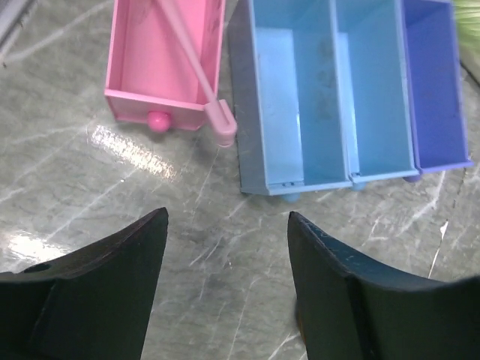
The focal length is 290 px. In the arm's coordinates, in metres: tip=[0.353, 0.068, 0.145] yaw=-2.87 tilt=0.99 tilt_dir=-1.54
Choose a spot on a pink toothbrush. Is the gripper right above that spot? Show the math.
Pink toothbrush: at (222, 121)
Spot straight below the gripper: (185, 210)
Offset right in the image: about 0.008 m
Offset up in the image: about 0.059 m
Image right, in the arm's axes = (cos(yaw), sin(yaw)) = (cos(-2.87), sin(-2.87)) = (-0.963, -0.268)
Image up, in the arm's axes = (-sin(yaw), cos(yaw)) = (0.268, -0.963)
Move = offset right * image right + offset up * image up = 0.008 * (-0.963, -0.268) + 0.059 * (0.268, -0.963) = (0.008, -0.059) m
Goal = tip + move = (0.353, 0.068) + (0.008, -0.059) = (0.361, 0.009) m
Length of the move = sqrt(0.008^2 + (-0.059)^2) = 0.060 m
Lined up (within 0.02 m)? 0.060 >= 0.02, so no
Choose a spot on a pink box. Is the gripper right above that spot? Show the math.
Pink box: at (152, 85)
Spot straight below the gripper: (185, 210)
Offset right in the image: about -0.032 m
Offset up in the image: about 0.111 m
Image right, in the arm's axes = (cos(yaw), sin(yaw)) = (cos(-2.87), sin(-2.87)) = (-0.963, -0.268)
Image up, in the arm's axes = (-sin(yaw), cos(yaw)) = (0.268, -0.963)
Move = offset right * image right + offset up * image up = -0.032 * (-0.963, -0.268) + 0.111 * (0.268, -0.963) = (0.061, -0.098) m
Goal = tip + move = (0.353, 0.068) + (0.061, -0.098) = (0.414, -0.030) m
Length of the move = sqrt(0.061^2 + (-0.098)^2) = 0.115 m
Lined up (within 0.02 m)? 0.115 >= 0.02, so no
